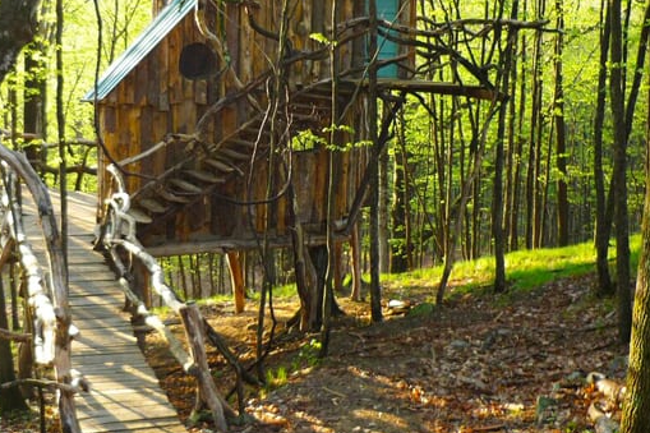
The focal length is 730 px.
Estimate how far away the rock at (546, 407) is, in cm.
682.8
